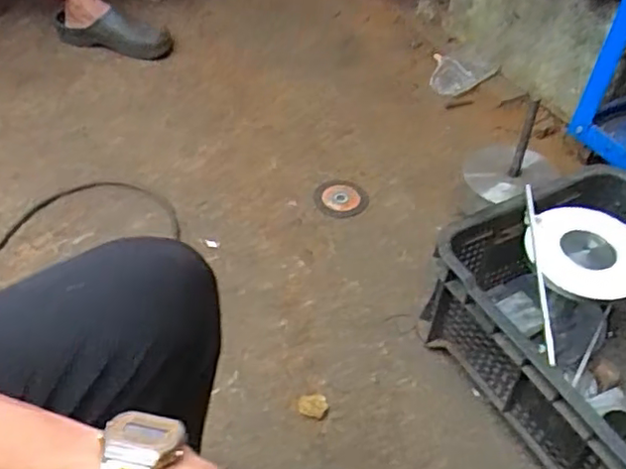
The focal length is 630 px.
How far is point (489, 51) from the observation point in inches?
58.61

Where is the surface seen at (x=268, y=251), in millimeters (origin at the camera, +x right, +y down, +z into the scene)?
(-75, 29, 1067)

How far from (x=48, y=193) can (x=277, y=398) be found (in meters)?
0.58

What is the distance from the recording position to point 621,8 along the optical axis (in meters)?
1.13

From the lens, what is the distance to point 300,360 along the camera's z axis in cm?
92.2

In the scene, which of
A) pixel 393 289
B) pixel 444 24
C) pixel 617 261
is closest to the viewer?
pixel 617 261

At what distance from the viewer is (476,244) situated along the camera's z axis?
2.892 feet

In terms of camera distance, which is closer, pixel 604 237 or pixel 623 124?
pixel 604 237

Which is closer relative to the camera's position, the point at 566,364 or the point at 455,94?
the point at 566,364

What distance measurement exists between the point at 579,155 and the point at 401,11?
645 mm

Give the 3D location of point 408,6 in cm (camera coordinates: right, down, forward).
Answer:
(24.7, -59.0, 167.8)

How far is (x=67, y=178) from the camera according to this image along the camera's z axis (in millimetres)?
1159

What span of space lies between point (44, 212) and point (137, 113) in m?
0.34

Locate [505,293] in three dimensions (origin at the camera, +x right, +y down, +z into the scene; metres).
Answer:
(0.271, 0.084, 0.890)

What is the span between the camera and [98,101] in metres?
1.39

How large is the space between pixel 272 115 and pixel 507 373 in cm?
78.2

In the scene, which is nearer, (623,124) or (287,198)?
(287,198)

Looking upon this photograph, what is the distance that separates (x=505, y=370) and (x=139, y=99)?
0.96 m

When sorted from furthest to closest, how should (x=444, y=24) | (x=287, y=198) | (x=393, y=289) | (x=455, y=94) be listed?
(x=444, y=24) → (x=455, y=94) → (x=287, y=198) → (x=393, y=289)

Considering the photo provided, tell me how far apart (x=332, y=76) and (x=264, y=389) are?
31.44 inches

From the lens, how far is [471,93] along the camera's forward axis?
1.44m

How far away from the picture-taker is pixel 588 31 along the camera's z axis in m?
1.27

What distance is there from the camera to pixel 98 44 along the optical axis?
1.41m
